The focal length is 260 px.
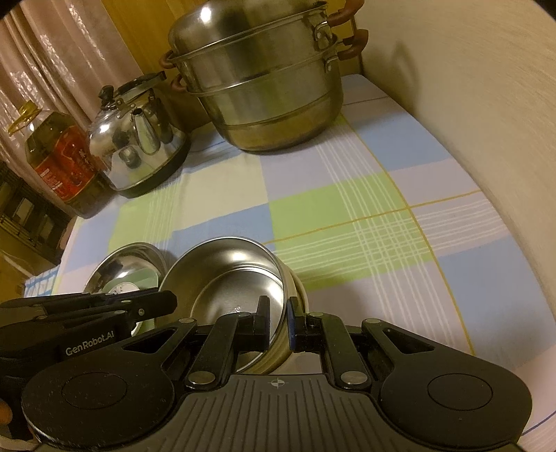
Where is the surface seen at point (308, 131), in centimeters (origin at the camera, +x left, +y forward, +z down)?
(-5.2, 39.8, -18.0)

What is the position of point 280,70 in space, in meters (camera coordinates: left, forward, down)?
(-0.006, 0.308, -0.239)

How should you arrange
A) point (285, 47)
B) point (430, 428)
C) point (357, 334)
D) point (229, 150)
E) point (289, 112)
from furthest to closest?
point (229, 150) > point (289, 112) > point (285, 47) > point (357, 334) > point (430, 428)

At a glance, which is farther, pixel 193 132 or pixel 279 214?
pixel 193 132

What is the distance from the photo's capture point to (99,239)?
484mm

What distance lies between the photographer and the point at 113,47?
91.6cm

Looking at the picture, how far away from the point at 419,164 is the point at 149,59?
1.959 feet

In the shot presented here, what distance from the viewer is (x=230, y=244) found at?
19.4 cm

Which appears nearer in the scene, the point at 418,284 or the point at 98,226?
the point at 418,284

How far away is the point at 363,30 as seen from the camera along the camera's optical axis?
286mm

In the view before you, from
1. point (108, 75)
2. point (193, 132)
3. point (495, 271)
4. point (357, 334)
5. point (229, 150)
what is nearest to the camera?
point (357, 334)

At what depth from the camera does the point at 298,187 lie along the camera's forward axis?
373 mm

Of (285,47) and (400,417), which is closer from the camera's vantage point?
(400,417)

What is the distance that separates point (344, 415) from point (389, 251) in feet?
0.84

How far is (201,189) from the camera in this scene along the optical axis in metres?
0.45

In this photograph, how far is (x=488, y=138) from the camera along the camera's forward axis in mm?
225

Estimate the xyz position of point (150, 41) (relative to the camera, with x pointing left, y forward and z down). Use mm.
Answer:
(283, 404, -450)

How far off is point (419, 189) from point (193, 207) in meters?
0.35

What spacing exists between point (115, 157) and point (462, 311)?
62.5 cm

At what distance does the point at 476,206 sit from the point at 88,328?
0.40m

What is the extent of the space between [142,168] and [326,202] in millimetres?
382

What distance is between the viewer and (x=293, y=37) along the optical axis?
0.898 ft

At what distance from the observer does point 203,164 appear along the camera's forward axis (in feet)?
1.61
